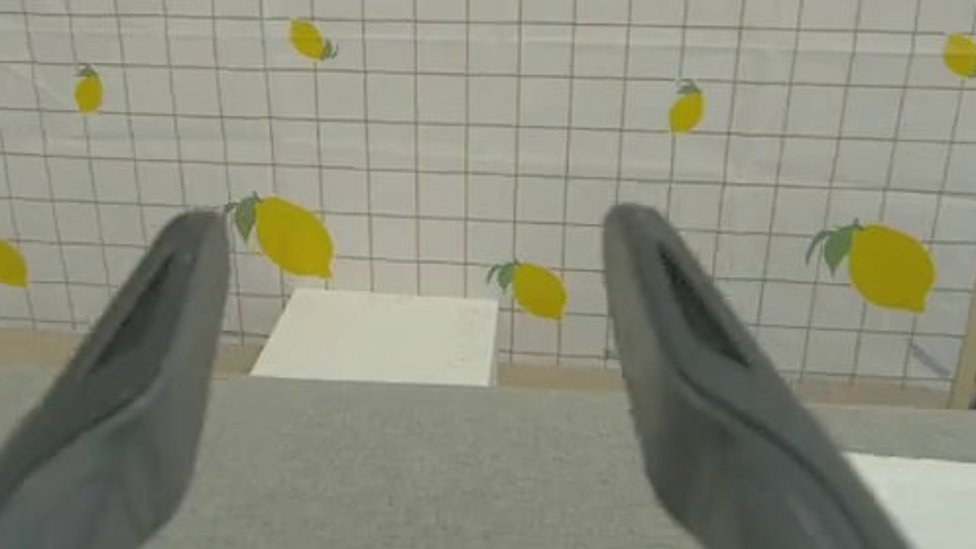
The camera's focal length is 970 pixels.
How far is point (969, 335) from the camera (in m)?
0.94
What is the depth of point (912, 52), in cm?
85.5
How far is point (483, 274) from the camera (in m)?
1.01
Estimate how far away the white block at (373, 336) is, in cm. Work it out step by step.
Real size ~ 21.8 cm
Endpoints: (274, 332), (494, 342)
Size in the image = sqrt((494 - 274)**2 + (342 - 332)**2) = 220 px
Depth = focal length * real size / size in the image = 970 * 21.8 / 220 = 96.1 cm
